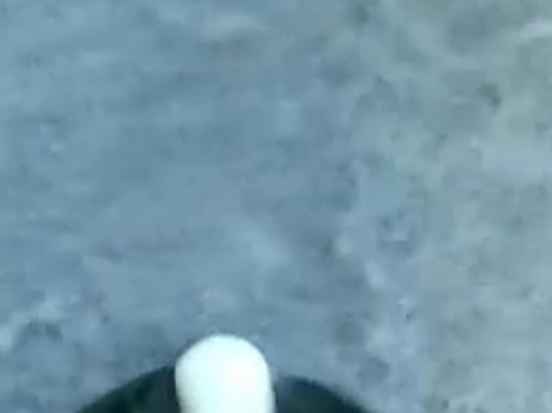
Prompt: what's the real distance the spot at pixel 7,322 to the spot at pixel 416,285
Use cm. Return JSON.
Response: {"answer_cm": 5.1}

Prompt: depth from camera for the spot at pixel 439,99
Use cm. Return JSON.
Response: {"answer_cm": 12.1}

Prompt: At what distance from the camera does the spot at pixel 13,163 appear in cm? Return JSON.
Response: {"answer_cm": 11.7}

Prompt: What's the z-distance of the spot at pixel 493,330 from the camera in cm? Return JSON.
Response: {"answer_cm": 12.1}

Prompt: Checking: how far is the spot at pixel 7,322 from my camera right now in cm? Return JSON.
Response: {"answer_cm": 11.7}

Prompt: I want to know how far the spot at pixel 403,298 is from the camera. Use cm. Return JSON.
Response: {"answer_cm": 12.0}

